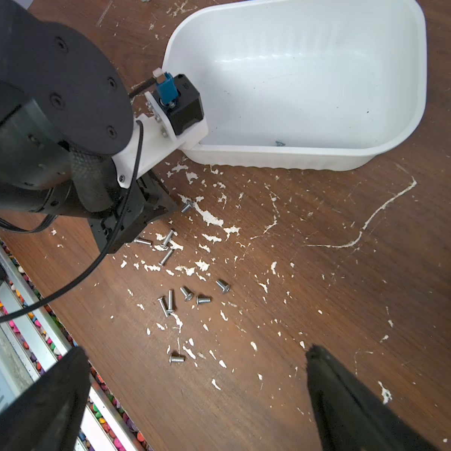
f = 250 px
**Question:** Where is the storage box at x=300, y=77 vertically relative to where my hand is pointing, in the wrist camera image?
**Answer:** The up/down move of the end effector in its own frame that lines it up with the storage box at x=300, y=77 is 0.094 m up.

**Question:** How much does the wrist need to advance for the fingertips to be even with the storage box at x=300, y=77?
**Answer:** In the pointing direction, the distance still to close between the jaws and the storage box at x=300, y=77 is 0.280 m.

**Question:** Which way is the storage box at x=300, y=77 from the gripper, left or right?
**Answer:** To center on the storage box at x=300, y=77, the arm must translate right.

